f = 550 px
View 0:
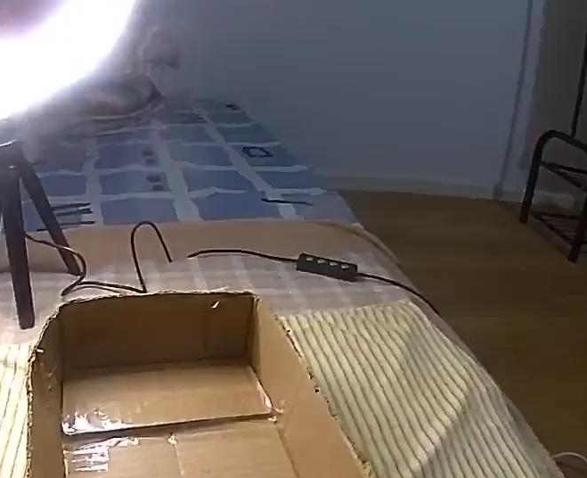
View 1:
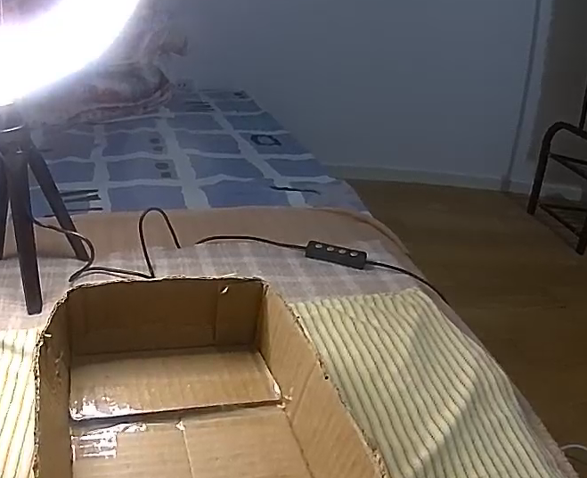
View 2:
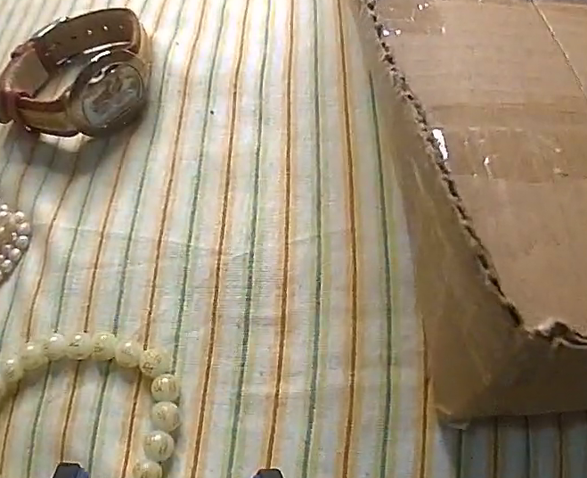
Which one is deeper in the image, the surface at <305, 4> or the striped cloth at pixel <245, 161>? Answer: surface at <305, 4>
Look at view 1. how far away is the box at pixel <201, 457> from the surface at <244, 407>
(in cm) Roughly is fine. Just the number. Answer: 6
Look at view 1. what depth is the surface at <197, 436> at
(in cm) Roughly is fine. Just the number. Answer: 35
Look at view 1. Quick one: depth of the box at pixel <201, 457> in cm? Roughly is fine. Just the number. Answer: 34
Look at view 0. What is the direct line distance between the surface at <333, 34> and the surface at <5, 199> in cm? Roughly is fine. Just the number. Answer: 155
